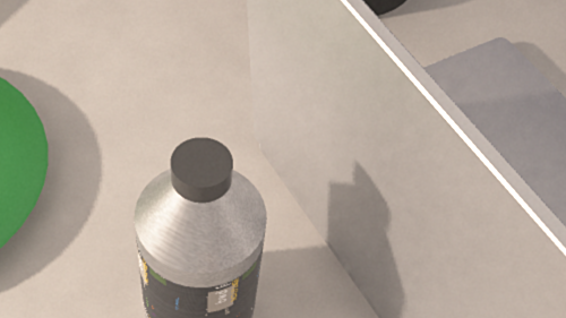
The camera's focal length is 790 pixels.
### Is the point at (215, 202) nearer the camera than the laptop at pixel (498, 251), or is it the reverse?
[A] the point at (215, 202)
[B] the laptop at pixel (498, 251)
[B]

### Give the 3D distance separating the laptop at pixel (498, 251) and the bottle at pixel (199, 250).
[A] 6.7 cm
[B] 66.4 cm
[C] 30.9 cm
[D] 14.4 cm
[D]

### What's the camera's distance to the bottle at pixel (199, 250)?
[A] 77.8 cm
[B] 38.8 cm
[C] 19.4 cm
[B]

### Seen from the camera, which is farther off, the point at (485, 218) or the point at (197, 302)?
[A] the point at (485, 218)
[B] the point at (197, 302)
[B]

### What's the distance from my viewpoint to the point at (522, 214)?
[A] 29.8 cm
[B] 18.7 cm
[A]

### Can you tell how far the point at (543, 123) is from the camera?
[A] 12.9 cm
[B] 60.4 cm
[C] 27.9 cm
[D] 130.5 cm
[B]

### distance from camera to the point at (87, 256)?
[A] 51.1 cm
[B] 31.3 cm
[A]

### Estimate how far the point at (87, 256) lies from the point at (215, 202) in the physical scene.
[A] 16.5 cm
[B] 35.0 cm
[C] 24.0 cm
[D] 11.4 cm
[A]

